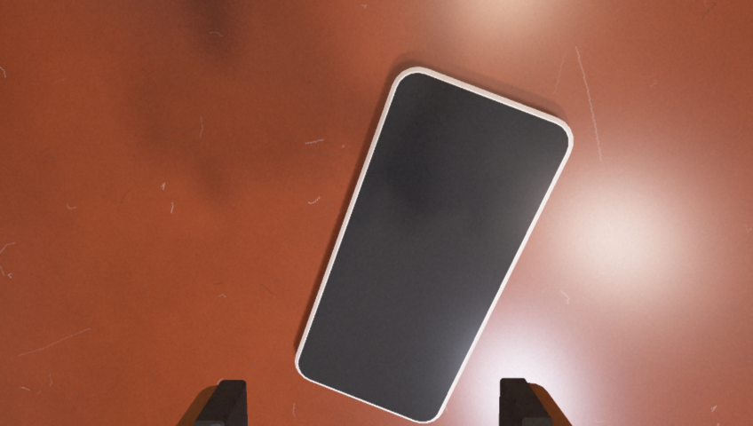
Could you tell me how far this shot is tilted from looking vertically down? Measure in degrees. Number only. 19
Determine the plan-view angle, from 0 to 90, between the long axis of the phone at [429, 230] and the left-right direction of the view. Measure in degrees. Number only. 70
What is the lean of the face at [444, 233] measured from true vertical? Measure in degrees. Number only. 90
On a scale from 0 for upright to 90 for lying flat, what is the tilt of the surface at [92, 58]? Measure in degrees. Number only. 90
